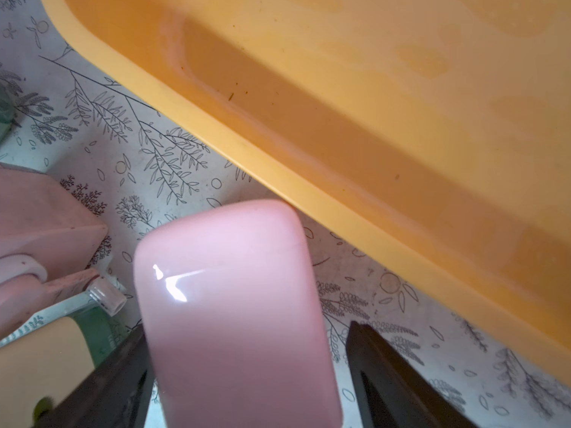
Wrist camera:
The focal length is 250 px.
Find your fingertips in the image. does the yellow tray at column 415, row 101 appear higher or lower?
higher

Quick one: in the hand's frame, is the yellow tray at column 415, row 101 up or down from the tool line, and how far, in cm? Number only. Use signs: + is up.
6.9

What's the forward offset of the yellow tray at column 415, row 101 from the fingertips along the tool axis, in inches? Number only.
3.3

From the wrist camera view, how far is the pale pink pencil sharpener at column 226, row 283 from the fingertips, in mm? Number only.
37

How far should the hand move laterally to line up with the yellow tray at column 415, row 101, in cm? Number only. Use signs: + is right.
8.9

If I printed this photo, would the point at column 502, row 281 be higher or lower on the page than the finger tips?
higher

